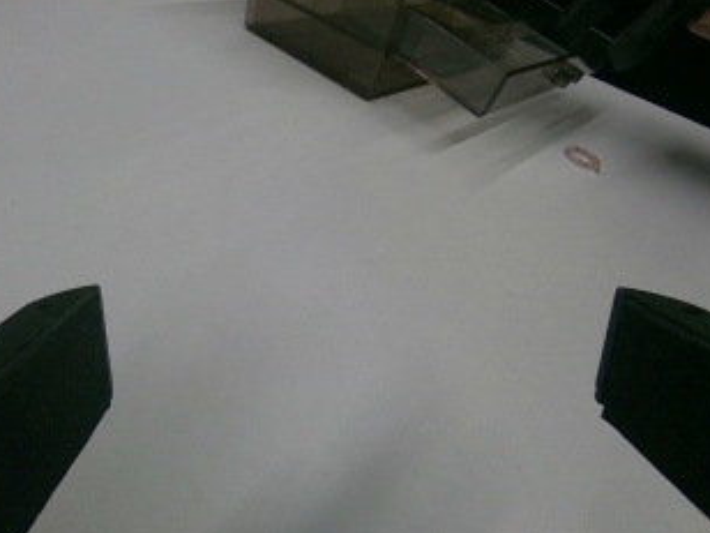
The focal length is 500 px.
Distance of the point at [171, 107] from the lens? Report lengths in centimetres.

Depth: 28.3 cm.

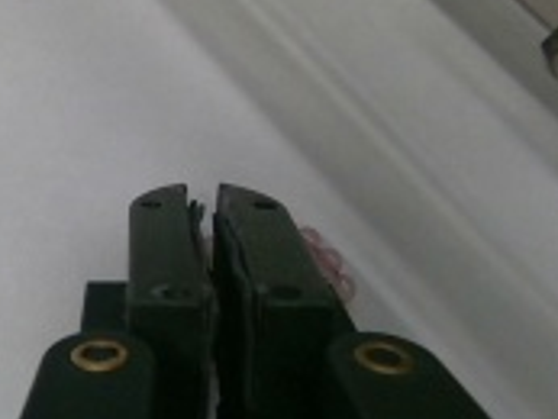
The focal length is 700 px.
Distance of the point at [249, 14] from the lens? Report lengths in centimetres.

Depth: 12.6 cm.

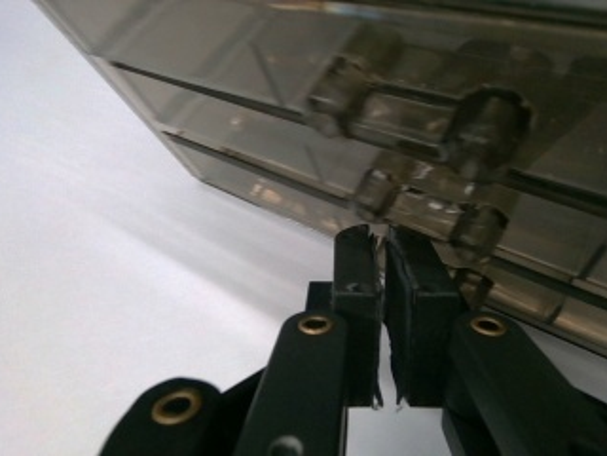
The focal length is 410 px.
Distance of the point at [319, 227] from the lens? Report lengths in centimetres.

Depth: 15.3 cm.

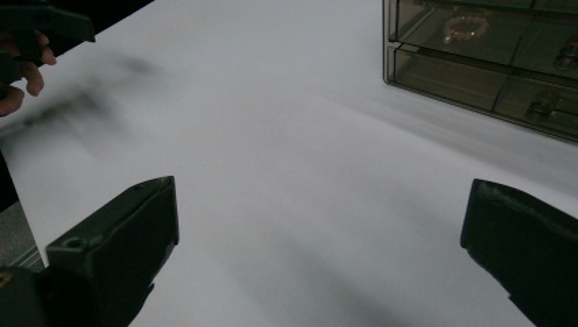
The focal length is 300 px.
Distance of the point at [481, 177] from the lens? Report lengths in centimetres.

Depth: 17.3 cm.

